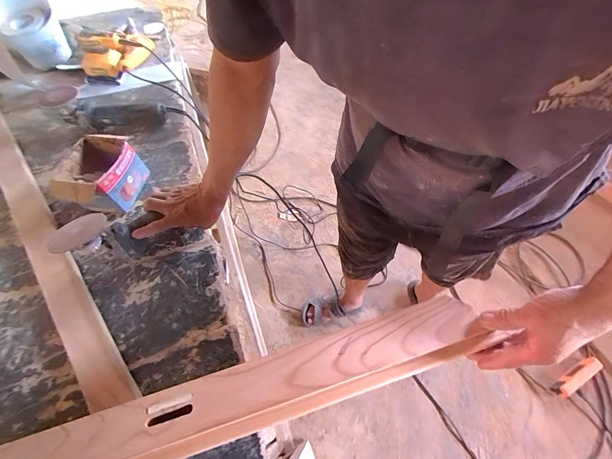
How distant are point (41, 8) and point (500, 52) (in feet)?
4.34

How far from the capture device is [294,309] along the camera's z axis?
1.20 metres

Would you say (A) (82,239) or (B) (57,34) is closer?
(A) (82,239)

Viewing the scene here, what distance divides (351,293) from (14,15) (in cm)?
133.8

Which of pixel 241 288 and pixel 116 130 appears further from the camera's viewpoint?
pixel 241 288

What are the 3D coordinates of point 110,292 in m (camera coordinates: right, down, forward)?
(-0.363, 0.116, 0.523)

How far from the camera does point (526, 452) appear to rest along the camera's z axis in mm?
941

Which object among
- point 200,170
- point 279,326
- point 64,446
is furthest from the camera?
point 279,326

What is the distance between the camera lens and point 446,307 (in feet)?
1.25

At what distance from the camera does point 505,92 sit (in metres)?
0.18

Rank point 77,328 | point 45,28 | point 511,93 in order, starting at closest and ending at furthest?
point 511,93
point 77,328
point 45,28

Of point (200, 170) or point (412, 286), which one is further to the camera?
point (412, 286)

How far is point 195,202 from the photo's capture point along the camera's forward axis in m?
0.53

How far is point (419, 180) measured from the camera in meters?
0.36

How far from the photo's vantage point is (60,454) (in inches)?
12.71

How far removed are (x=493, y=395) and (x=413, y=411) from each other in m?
0.30

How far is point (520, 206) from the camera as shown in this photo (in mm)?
422

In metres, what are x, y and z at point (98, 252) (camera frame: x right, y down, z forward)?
(-0.364, 0.040, 0.494)

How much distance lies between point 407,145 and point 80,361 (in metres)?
0.57

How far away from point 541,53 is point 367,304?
118.0 cm

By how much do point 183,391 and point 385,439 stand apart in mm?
926

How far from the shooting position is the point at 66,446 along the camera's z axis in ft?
1.06

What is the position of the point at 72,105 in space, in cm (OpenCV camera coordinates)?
(-56.8, -30.2, 68.6)
